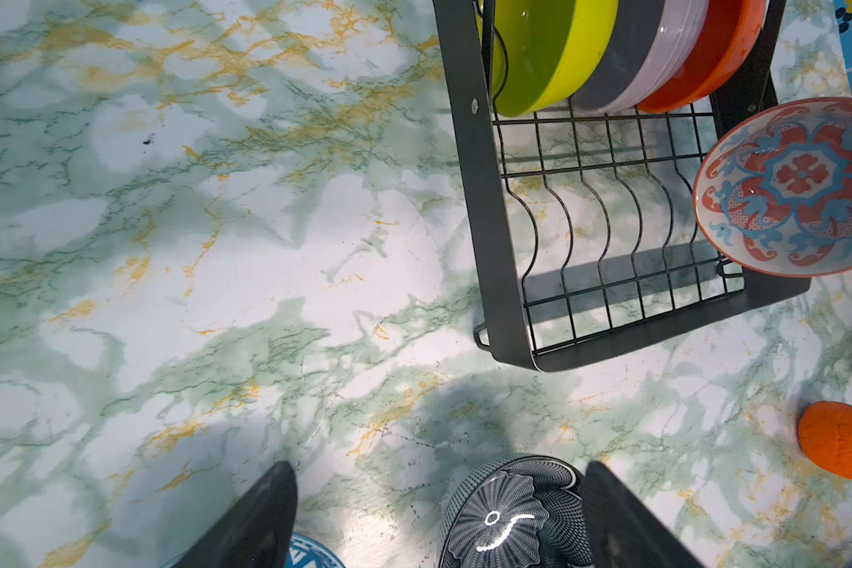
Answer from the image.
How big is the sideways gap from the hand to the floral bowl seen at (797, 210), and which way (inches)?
Maybe 10.4 in to the right.
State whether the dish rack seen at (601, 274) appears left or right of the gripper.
The answer is right.
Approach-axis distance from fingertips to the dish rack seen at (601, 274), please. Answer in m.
0.225 m in the pointing direction.
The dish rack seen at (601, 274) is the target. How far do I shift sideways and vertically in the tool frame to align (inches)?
You'd move 5.9 in to the right and 2.2 in down.
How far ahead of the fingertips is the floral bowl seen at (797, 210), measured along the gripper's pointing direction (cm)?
19.2 cm forward.
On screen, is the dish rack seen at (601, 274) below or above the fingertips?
In the photo, the dish rack seen at (601, 274) is above the fingertips.
